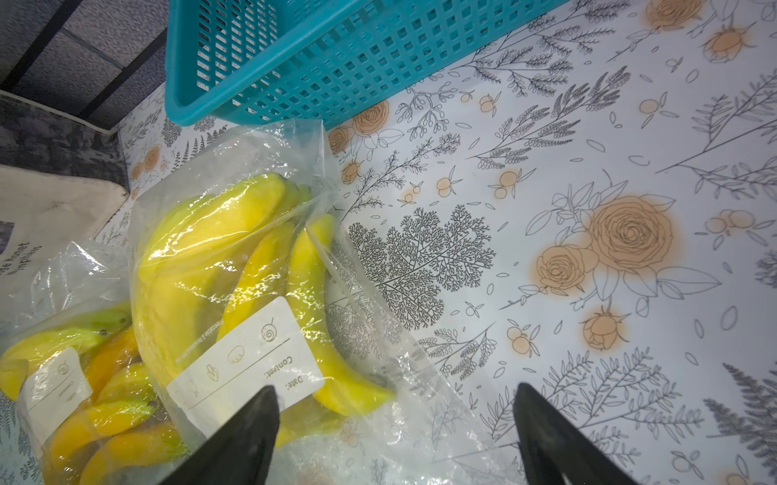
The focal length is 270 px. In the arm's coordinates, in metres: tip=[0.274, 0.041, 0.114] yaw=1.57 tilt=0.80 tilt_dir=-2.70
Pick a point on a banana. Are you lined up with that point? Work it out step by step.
Banana: at (349, 395)
Where the gripper would land if lowered vertically: (456, 359)
Error right in the picture ≈ -0.067 m
Error up in the picture ≈ -0.021 m
Picture right, in the arm's axes = (cos(yaw), sin(yaw)) = (cos(1.57), sin(1.57)) = (0.001, 1.000)
Picture up, in the arm's axes = (-sin(yaw), cos(yaw)) = (-1.000, 0.001)
Move = error right · picture right + error up · picture up = -0.067 · (0.001, 1.000) + (-0.021) · (-1.000, 0.001) = (0.021, -0.067) m
New position = tip + move = (0.274, 0.041) + (0.021, -0.067) = (0.295, -0.026) m
Distance to move = √(0.021² + (-0.067)²) = 0.070 m
Lined up (within 0.02 m)? 0.070 ≥ 0.02, so no
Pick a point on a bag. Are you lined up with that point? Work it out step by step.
Bag: at (247, 268)
Where the gripper would land if lowered vertically: (456, 359)
Error right in the picture ≈ -0.125 m
Error up in the picture ≈ 0.056 m
Picture right, in the arm's axes = (cos(yaw), sin(yaw)) = (cos(1.57), sin(1.57)) = (0.001, 1.000)
Picture up, in the arm's axes = (-sin(yaw), cos(yaw)) = (-1.000, 0.001)
Move = error right · picture right + error up · picture up = -0.125 · (0.001, 1.000) + 0.056 · (-1.000, 0.001) = (-0.056, -0.125) m
New position = tip + move = (0.274, 0.041) + (-0.056, -0.125) = (0.218, -0.084) m
Distance to move = √((-0.056)² + (-0.125)²) = 0.137 m
Lined up (within 0.02 m)? 0.137 ≥ 0.02, so no
